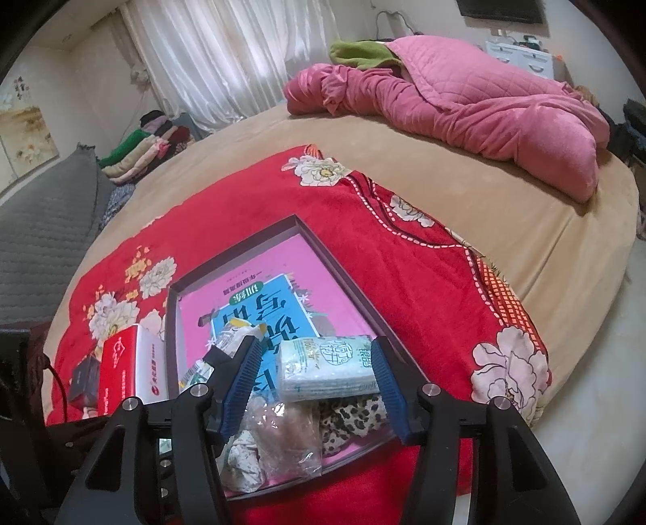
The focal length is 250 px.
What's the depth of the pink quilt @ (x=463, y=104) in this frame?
The range from the camera to the pink quilt @ (x=463, y=104) is 39.0 centimeters.
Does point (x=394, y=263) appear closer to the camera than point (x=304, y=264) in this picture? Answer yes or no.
yes
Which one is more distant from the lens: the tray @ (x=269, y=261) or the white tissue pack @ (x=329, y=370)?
Checking the tray @ (x=269, y=261) against the white tissue pack @ (x=329, y=370), the farther from the camera turns out to be the tray.
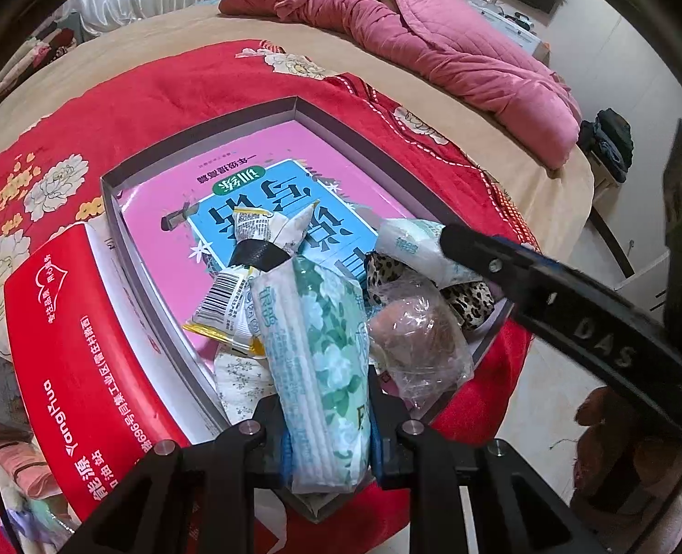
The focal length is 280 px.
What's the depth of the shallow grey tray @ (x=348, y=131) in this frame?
The range from the camera to the shallow grey tray @ (x=348, y=131) is 25.5 centimeters.
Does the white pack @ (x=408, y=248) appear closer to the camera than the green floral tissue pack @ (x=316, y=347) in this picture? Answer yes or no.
no
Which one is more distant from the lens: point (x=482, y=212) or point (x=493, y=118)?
Checking point (x=482, y=212) against point (x=493, y=118), the farther from the camera turns out to be point (x=493, y=118).
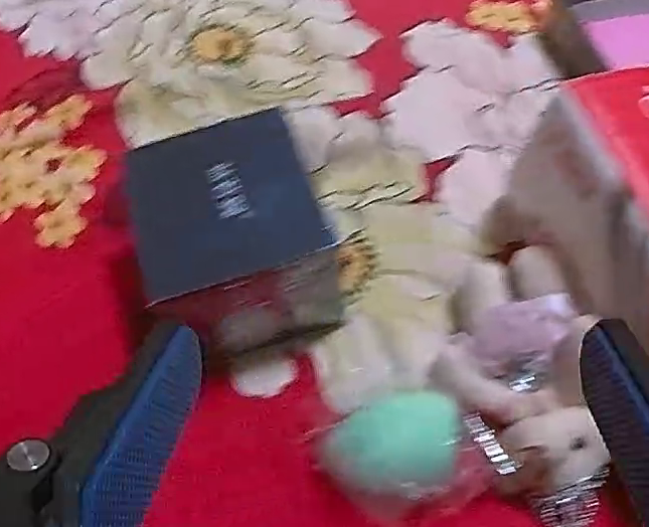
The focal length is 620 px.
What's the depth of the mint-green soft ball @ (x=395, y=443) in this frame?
The range from the camera to the mint-green soft ball @ (x=395, y=443) is 22.0 centimeters.
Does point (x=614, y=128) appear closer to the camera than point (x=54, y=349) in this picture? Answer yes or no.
yes
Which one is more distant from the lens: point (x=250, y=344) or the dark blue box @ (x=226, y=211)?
Checking point (x=250, y=344) against the dark blue box @ (x=226, y=211), the farther from the camera turns out to be point (x=250, y=344).
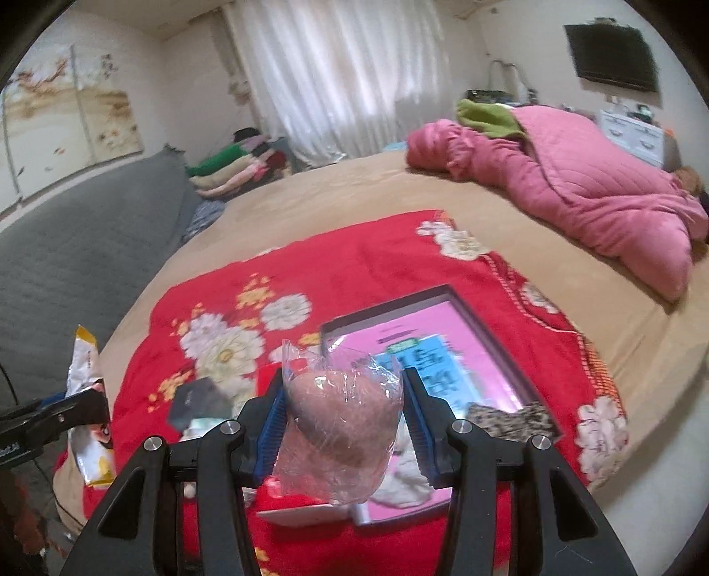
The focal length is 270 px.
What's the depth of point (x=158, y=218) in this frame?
The range from the camera to point (x=158, y=218) is 113.1 centimeters.
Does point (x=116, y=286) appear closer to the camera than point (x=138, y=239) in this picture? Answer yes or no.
yes
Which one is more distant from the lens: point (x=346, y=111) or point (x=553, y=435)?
Checking point (x=346, y=111) against point (x=553, y=435), the farther from the camera turns out to be point (x=346, y=111).
